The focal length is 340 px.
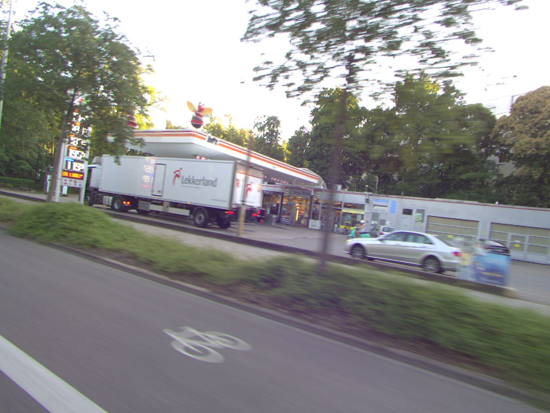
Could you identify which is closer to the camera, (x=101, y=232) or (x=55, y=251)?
(x=55, y=251)

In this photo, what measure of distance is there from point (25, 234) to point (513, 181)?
4851 centimetres

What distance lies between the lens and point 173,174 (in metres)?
20.7

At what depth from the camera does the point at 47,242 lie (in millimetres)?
8847

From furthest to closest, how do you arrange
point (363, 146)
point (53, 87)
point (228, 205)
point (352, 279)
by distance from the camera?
point (228, 205), point (53, 87), point (363, 146), point (352, 279)

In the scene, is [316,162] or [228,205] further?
[316,162]

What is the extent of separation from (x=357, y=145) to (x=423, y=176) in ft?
155

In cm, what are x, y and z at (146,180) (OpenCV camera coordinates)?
(-817, -161, 2190)

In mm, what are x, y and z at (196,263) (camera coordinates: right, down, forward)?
(-1613, 1139, 7035)

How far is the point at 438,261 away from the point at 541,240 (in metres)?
20.0

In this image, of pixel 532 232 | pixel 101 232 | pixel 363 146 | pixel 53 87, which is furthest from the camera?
pixel 532 232

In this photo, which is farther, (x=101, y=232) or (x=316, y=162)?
(x=316, y=162)

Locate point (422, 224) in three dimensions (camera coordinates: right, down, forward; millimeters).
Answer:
(13269, 1519, 30138)

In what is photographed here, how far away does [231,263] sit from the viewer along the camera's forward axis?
708 cm

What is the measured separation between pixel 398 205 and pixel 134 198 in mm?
22694

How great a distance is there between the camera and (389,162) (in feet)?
187

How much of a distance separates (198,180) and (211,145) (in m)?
2.50

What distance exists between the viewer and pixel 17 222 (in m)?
10.6

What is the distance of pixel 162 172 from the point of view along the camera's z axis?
21.2 metres

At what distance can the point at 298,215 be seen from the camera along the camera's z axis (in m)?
37.1

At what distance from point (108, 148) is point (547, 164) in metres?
45.4

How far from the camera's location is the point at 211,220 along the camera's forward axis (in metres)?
19.2

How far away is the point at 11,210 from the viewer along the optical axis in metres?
12.2
